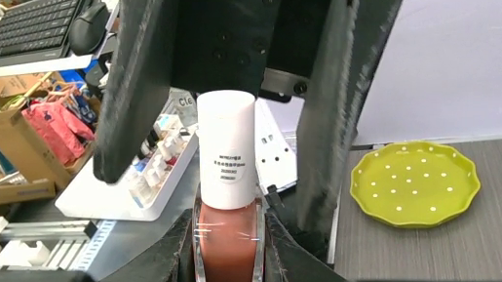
Depth estimate for the small polish bottle at (229,213), please. About 10.7 centimetres.
Depth estimate for the white cap at (224,110), please. About 9.7 centimetres.
the white cap at (224,110) how wide About 1.4 centimetres.
distance from the white cap at (224,110) to the small polish bottle at (229,213)? About 2.9 centimetres.
Along whichever side is longest, how long is the white cap at (224,110)? About 3.2 centimetres.
